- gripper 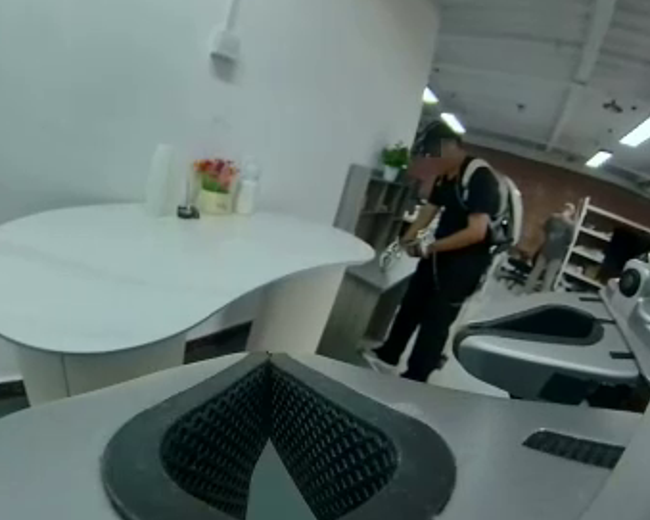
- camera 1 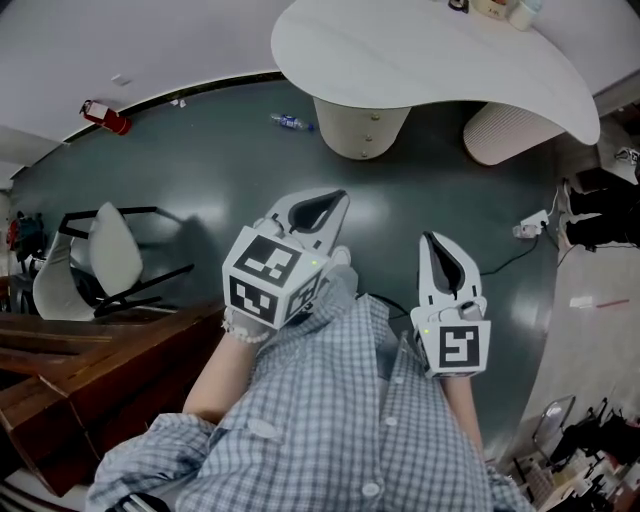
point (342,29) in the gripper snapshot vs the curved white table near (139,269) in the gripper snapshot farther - point (342,29) in the gripper snapshot
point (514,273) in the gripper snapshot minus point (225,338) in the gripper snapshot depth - 342 cm
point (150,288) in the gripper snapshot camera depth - 44 cm
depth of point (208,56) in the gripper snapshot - 74 cm
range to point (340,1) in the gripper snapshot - 106 cm
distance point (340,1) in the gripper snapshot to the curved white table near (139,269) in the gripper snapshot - 145 cm
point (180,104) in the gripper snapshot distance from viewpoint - 75 cm
